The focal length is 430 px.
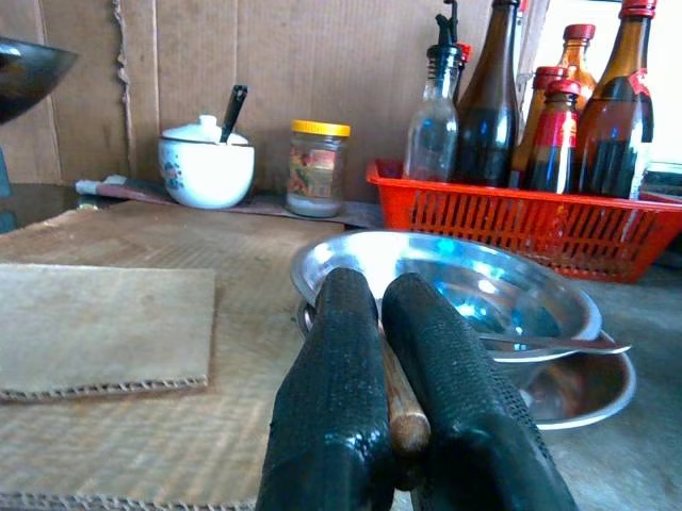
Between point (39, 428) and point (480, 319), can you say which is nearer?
point (39, 428)

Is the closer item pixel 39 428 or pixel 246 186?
pixel 39 428

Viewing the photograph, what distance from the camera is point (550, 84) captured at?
0.40 m

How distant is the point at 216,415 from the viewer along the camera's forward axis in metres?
0.17

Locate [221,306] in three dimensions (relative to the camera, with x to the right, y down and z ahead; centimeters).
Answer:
(-7.3, 3.4, 26.6)

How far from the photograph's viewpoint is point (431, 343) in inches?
2.77

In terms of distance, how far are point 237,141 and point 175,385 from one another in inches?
15.25

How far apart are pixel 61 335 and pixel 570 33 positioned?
0.53 metres

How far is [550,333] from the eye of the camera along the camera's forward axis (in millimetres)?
215

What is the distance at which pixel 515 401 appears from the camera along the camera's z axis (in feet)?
0.20

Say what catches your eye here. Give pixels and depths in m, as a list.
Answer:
- chopsticks (396,391): 0.066 m

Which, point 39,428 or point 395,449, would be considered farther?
point 39,428

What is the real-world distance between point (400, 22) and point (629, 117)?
29.2 cm

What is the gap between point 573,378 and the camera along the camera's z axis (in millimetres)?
200

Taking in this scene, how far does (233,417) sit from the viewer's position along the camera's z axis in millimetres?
169

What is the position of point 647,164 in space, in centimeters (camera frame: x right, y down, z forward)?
(28.1, -7.9, 39.7)

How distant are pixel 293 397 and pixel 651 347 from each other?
0.30 metres

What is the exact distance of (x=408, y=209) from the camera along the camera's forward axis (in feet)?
1.28
